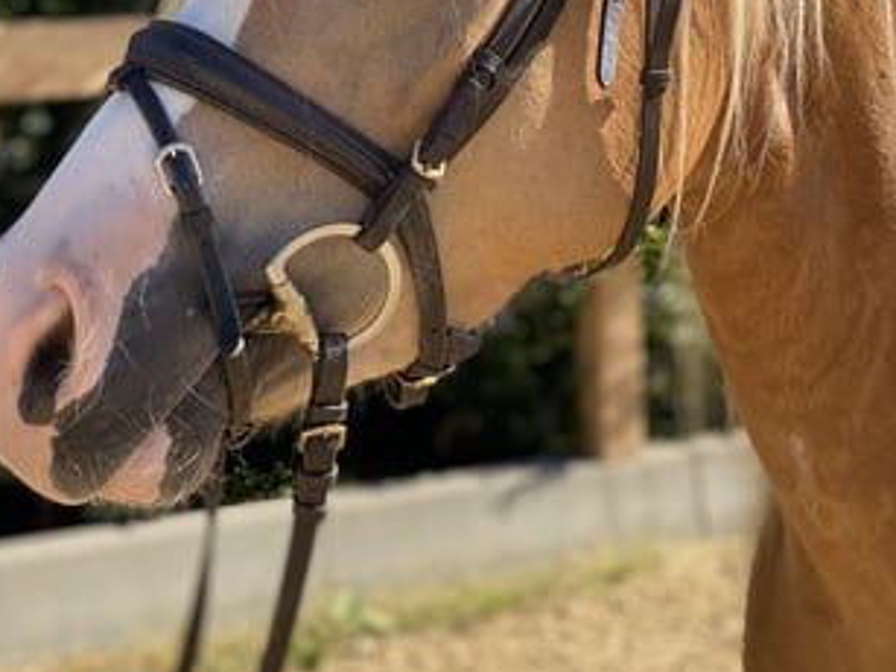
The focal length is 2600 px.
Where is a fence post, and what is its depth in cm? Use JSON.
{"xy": [611, 363], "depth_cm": 357.1}
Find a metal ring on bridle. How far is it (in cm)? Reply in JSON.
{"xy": [304, 305], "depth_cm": 135.7}
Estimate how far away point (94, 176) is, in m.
1.33
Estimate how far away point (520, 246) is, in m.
1.41
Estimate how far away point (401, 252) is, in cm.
136.7
